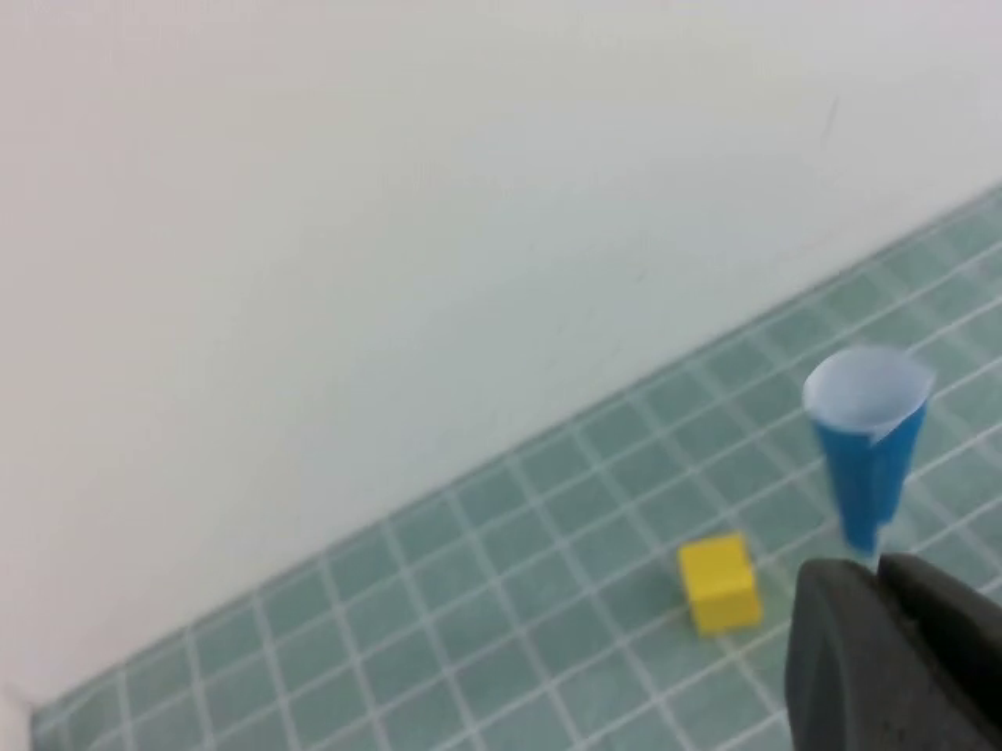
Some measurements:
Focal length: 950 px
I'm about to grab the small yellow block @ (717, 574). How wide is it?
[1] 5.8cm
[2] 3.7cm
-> 2
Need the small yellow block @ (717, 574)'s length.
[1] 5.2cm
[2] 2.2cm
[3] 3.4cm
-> 1
